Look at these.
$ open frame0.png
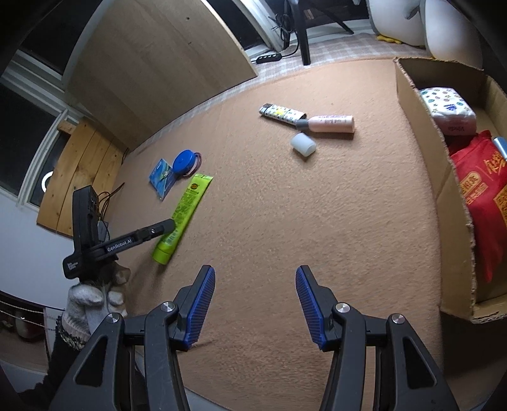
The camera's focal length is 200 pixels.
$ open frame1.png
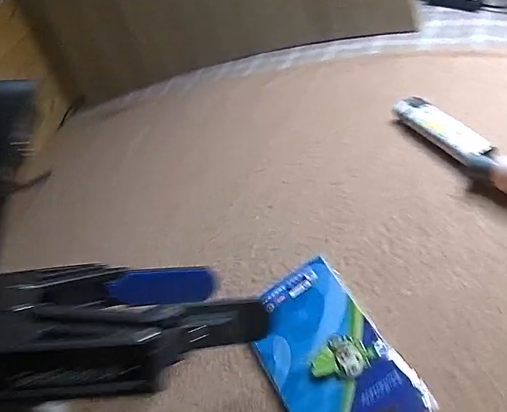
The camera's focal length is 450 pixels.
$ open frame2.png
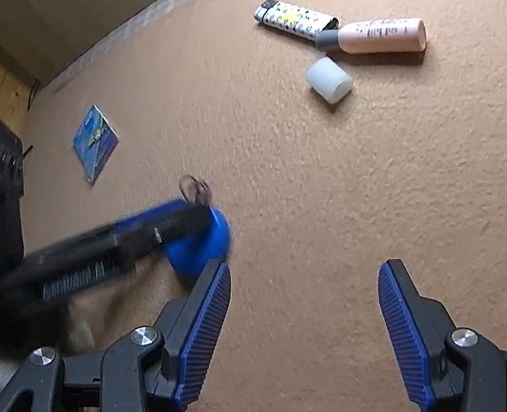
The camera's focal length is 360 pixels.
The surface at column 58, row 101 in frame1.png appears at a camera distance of 76.4 cm.
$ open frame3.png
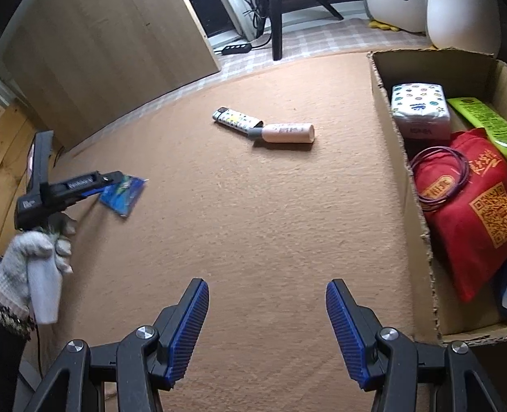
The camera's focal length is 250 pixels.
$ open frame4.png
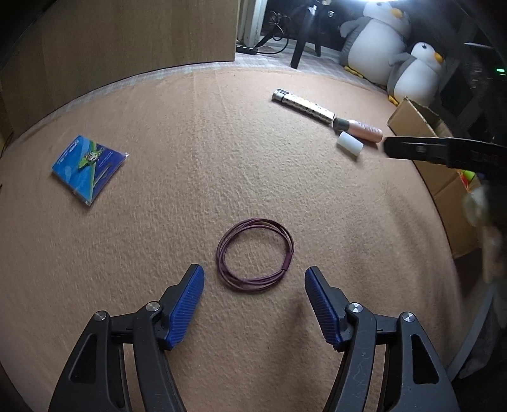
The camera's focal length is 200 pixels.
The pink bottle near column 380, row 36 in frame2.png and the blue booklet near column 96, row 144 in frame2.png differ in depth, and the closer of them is the pink bottle.
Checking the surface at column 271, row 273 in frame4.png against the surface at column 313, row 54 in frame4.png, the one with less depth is the surface at column 271, row 273 in frame4.png.
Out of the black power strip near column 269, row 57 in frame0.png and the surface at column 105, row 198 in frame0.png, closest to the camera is the black power strip near column 269, row 57 in frame0.png.
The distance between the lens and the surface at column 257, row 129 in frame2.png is 24.7 cm.
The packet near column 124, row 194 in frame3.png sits 33.7 cm from the camera.
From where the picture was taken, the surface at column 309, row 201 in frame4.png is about 16.1 cm away.
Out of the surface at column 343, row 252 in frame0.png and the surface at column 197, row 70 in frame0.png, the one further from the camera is the surface at column 197, row 70 in frame0.png.
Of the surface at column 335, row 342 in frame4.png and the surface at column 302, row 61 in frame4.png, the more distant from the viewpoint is the surface at column 302, row 61 in frame4.png.
